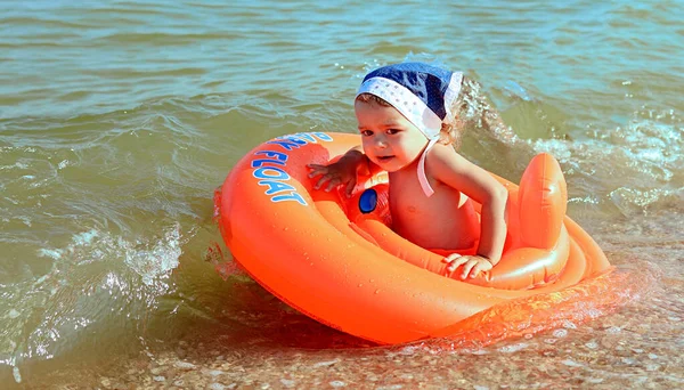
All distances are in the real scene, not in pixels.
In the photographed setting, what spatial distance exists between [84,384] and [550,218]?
82.3 inches

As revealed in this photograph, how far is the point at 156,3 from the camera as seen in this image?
9.46m

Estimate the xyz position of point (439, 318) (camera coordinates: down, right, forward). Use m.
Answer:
(0.49, 0.38, 3.10)

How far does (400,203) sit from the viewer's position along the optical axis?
12.1 feet

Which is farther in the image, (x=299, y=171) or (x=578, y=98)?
(x=578, y=98)

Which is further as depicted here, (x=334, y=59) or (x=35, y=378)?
(x=334, y=59)

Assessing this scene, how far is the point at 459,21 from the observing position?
9.98m

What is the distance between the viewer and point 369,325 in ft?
10.4

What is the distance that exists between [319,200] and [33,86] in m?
4.12

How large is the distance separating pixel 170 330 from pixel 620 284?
6.85ft

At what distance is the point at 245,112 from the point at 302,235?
3186 mm

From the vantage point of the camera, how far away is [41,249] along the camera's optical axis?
3.98m

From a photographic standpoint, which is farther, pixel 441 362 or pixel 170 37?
pixel 170 37

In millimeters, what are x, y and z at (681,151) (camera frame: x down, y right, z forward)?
(-372, 2871, 6676)

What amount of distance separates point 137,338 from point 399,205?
1337 millimetres

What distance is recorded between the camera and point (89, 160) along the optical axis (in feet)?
17.3

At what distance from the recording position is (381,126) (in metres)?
3.46

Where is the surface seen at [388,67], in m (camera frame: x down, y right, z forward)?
(-0.56, 0.20, 3.47)

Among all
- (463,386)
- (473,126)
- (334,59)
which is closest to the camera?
(463,386)

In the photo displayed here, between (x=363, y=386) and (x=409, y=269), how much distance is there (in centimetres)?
54

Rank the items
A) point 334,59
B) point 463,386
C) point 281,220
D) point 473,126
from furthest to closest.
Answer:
point 334,59 > point 473,126 > point 281,220 > point 463,386

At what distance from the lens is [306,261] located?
3256 millimetres

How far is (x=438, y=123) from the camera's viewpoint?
353 cm
